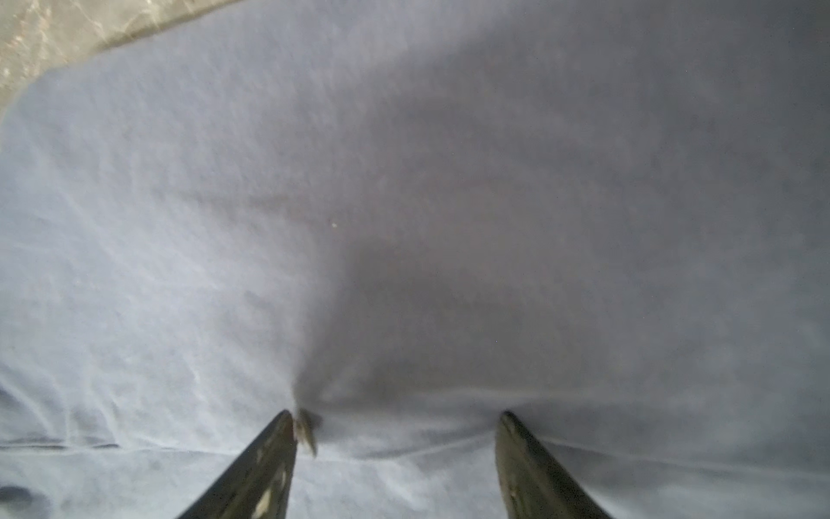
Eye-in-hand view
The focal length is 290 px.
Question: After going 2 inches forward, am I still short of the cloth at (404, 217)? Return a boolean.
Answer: false

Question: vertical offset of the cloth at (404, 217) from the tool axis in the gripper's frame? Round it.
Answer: up: 2 inches

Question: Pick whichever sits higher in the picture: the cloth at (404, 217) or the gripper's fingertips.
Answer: the cloth at (404, 217)

